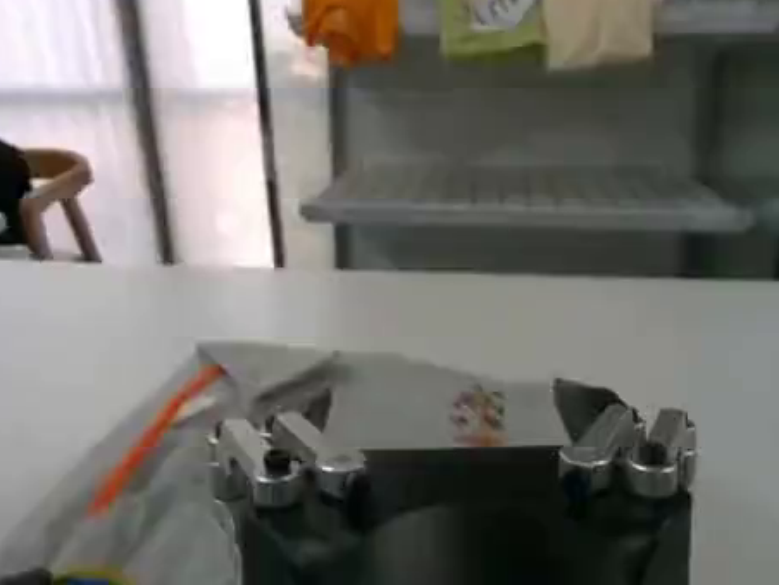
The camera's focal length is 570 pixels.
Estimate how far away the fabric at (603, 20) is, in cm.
100.4
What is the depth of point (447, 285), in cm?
60.6
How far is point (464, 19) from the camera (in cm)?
104.2
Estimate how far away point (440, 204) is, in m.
1.173
